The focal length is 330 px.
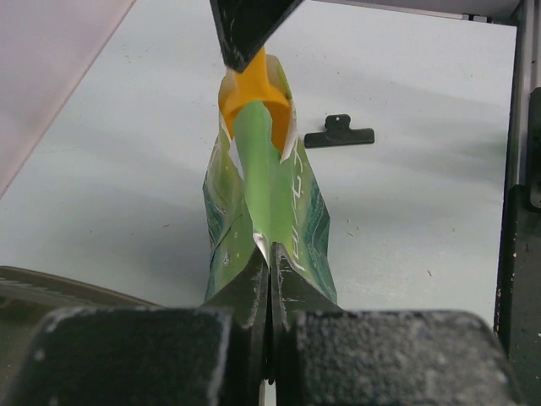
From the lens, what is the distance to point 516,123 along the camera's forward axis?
481 mm

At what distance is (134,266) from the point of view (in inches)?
17.33

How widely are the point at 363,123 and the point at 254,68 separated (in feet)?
1.08

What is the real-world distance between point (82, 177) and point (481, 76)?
645 mm

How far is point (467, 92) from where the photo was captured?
0.51m

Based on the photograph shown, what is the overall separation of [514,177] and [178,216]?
1.531 ft

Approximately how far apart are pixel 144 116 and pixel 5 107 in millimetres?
193

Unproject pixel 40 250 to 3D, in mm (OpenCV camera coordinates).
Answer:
(-326, 63, 459)

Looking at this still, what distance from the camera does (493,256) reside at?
0.41m

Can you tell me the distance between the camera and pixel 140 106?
54.9 centimetres

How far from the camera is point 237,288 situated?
0.323 ft

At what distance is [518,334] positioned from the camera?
1.220 ft

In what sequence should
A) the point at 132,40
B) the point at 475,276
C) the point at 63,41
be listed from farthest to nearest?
1. the point at 132,40
2. the point at 63,41
3. the point at 475,276

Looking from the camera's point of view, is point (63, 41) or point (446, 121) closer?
point (446, 121)

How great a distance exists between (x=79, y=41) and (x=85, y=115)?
146 millimetres

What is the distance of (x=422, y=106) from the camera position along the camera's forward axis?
0.51m

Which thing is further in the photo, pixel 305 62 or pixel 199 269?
pixel 305 62

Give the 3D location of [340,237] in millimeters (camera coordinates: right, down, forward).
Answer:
(88, 42, 437)

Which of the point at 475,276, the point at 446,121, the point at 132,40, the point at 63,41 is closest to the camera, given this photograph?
the point at 475,276

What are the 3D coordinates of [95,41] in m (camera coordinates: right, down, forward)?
(-0.333, -0.308, 0.611)

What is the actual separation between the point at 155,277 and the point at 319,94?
1.212 feet

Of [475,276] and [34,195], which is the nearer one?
[475,276]

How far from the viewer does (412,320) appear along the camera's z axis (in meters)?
0.04
